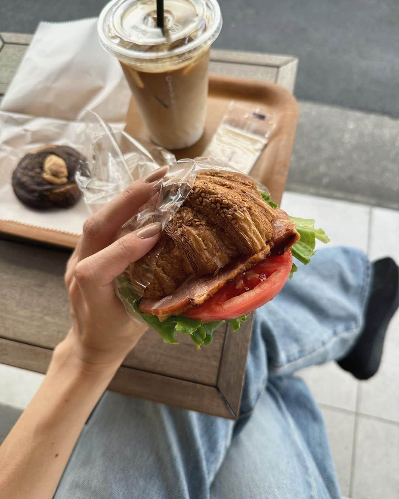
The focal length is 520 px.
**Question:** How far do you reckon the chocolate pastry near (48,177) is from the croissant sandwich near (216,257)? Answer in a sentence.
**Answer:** Between the chocolate pastry near (48,177) and the croissant sandwich near (216,257), the distance is 9.2 inches.

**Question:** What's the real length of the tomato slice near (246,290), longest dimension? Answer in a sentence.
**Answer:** In the real world, the longest dimension of the tomato slice near (246,290) is about 2.8 inches.

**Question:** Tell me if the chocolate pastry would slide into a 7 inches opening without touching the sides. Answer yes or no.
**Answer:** yes

